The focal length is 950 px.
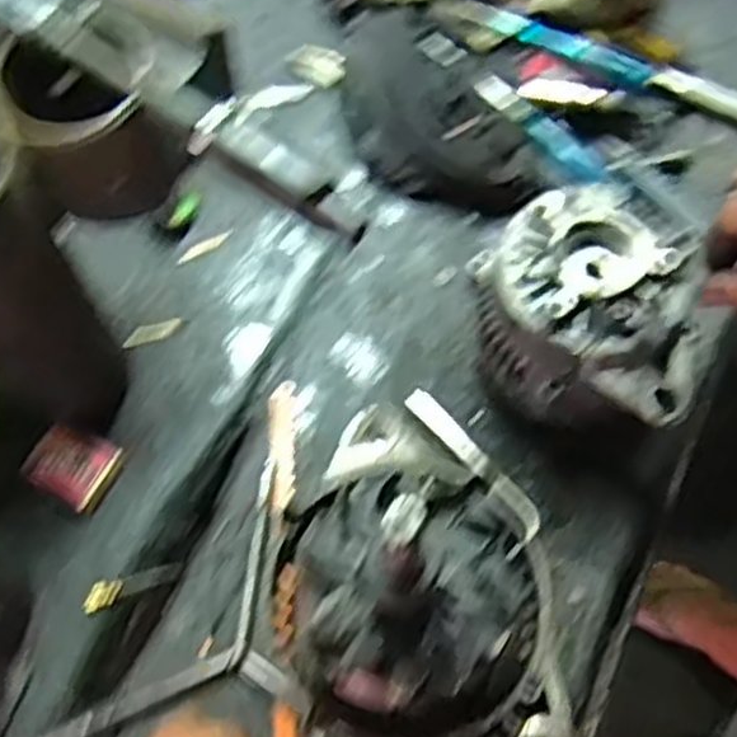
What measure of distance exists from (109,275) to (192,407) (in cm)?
12.5

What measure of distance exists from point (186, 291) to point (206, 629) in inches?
10.00

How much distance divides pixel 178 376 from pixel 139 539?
11.9 cm

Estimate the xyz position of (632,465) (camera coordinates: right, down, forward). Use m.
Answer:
(0.183, 0.068, 0.658)

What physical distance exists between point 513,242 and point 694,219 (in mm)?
221

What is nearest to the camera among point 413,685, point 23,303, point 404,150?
point 413,685

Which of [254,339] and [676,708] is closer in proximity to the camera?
[254,339]

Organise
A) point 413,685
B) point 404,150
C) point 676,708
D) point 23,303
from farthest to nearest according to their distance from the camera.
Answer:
point 676,708
point 404,150
point 23,303
point 413,685

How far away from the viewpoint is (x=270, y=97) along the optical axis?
79.0 cm

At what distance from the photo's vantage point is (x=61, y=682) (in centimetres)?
58.7

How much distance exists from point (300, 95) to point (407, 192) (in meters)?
0.131

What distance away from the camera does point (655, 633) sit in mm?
1391

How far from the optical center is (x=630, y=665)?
1394 millimetres

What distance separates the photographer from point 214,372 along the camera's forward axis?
0.680 m

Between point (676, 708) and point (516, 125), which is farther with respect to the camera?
point (676, 708)

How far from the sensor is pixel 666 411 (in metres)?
0.550

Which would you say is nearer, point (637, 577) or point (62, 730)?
point (62, 730)

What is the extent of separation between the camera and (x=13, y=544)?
24.47 inches

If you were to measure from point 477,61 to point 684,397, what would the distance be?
12.99 inches

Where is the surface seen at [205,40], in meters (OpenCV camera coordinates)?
(-0.124, -0.248, 0.717)

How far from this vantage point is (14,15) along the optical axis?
0.502 m

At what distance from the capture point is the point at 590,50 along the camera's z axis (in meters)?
0.724

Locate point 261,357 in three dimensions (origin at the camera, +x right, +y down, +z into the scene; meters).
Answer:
(-0.078, -0.008, 0.682)
